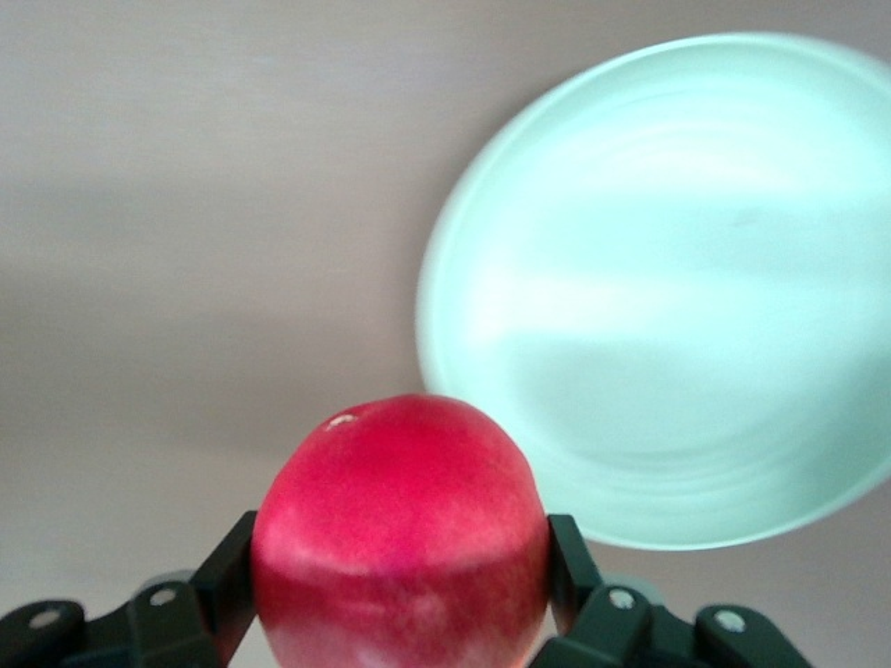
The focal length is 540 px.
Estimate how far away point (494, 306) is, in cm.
25.4
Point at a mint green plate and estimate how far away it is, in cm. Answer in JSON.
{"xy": [668, 292], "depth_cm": 24.7}
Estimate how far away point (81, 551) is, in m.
0.35
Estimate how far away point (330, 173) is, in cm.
25.0
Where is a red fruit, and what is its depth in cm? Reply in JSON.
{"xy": [401, 535], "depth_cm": 11.0}
